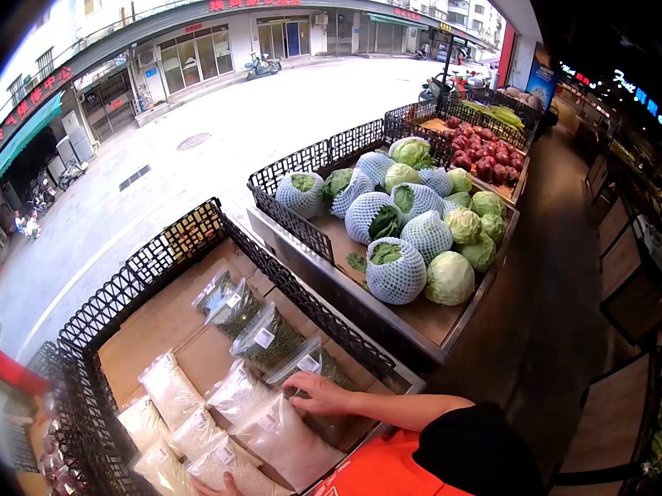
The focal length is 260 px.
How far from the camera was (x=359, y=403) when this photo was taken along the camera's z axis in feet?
1.174

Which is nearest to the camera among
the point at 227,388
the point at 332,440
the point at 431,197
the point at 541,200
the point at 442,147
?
the point at 332,440

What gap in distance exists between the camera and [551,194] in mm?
1745

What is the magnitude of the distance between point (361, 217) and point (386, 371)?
0.415m

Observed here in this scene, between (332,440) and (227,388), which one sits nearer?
(332,440)

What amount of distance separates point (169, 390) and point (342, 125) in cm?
361.1

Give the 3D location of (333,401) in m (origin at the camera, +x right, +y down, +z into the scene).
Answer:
(0.003, 0.254, 0.367)

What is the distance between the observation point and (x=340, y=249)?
79.0 cm

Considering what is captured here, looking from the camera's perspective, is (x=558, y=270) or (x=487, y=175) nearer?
(x=487, y=175)

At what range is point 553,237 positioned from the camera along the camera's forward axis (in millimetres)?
1465

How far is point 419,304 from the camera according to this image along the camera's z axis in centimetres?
64.4

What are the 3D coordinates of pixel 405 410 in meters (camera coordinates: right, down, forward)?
(0.117, 0.256, 0.331)

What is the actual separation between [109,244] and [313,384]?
2766 mm

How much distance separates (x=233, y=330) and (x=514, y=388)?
140.7cm

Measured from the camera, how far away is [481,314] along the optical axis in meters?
1.224

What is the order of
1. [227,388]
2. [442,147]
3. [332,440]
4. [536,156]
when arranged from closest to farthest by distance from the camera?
[332,440] → [227,388] → [442,147] → [536,156]

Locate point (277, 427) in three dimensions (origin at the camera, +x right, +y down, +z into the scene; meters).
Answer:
(-0.103, 0.336, 0.384)

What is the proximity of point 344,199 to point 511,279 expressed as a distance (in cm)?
128.6

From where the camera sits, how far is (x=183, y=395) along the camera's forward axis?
43.5 centimetres

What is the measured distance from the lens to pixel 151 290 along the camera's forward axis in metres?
0.626

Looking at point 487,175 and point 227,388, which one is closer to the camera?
point 227,388

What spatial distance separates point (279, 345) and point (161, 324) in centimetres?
38.0

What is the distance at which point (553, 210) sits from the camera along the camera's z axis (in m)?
1.624
